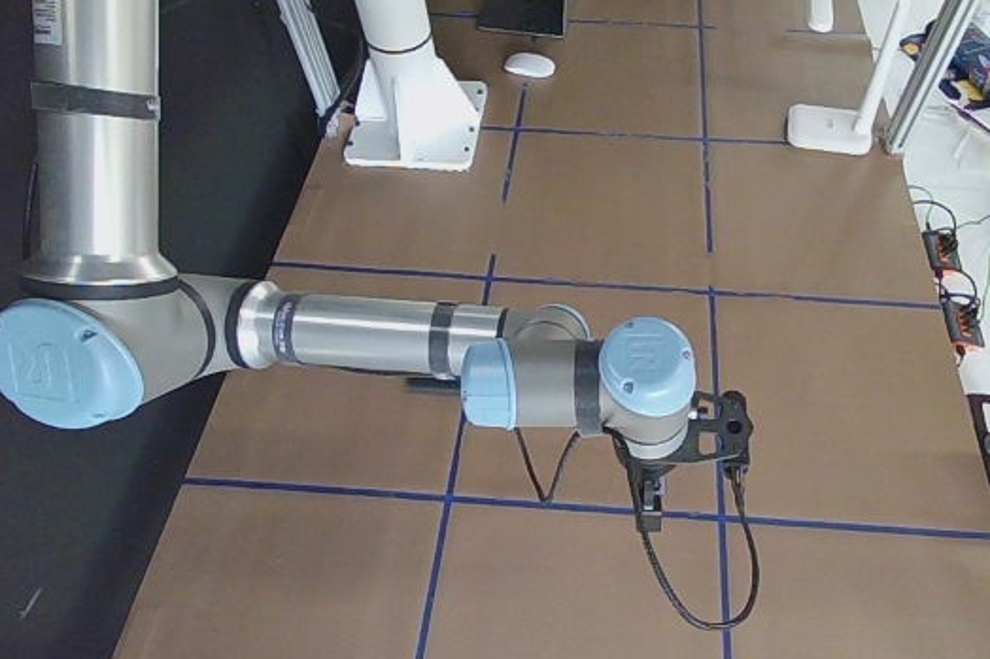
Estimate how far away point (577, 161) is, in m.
1.44
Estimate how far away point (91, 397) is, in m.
0.57
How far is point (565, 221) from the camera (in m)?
1.33
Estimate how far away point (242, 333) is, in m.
0.71
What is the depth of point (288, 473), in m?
1.05
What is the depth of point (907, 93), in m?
1.33
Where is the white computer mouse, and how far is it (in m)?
(528, 65), 1.577 m
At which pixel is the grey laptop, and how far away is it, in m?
(529, 0), 1.747 m
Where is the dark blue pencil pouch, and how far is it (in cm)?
(981, 70), 172.0 cm
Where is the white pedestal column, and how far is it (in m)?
(412, 110), 1.378 m
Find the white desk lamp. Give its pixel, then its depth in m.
(815, 127), 1.456 m
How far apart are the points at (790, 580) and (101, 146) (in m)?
0.93
